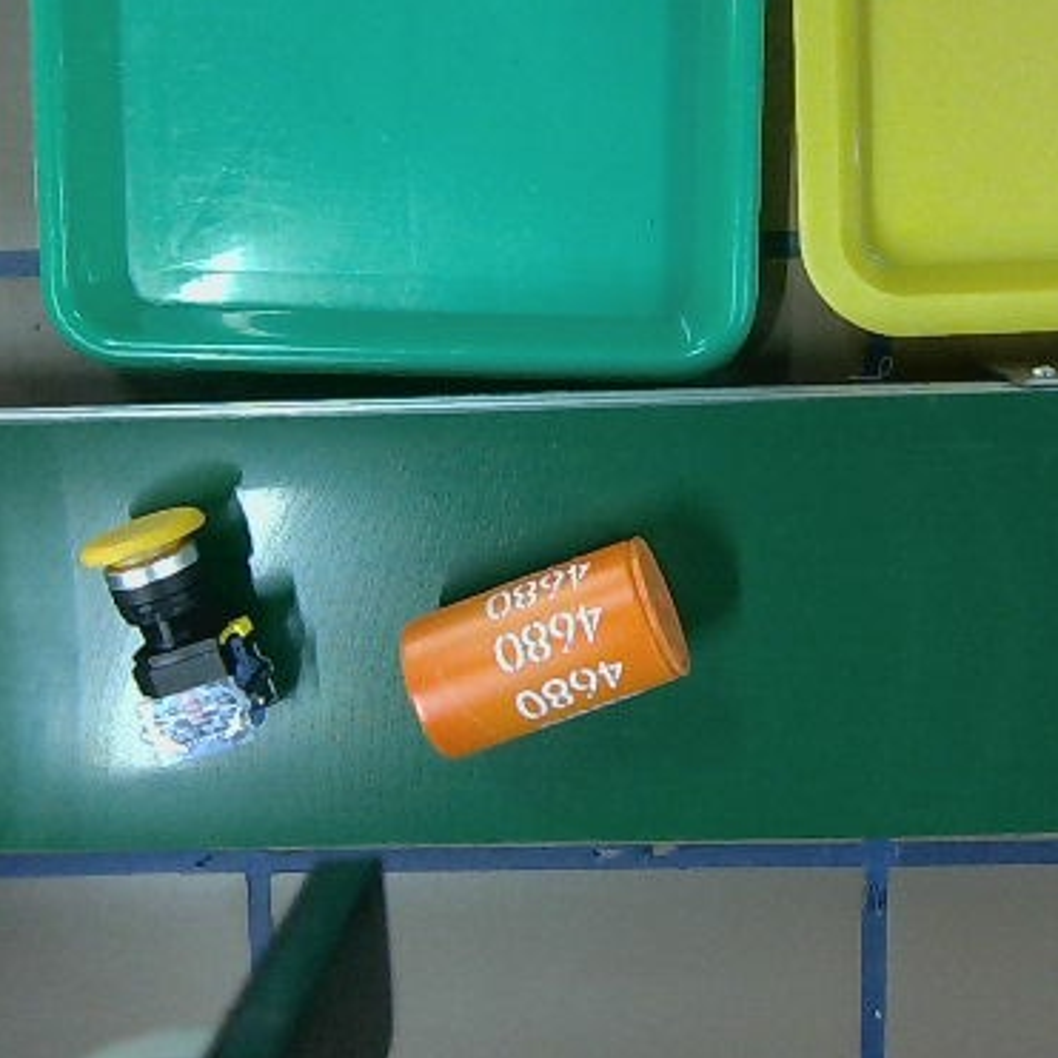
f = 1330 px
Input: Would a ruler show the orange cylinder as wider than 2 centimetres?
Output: Yes.
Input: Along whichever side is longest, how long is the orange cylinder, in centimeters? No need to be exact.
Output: 9 centimetres.
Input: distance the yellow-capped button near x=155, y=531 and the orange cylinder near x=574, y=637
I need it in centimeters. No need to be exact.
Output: 14 centimetres.
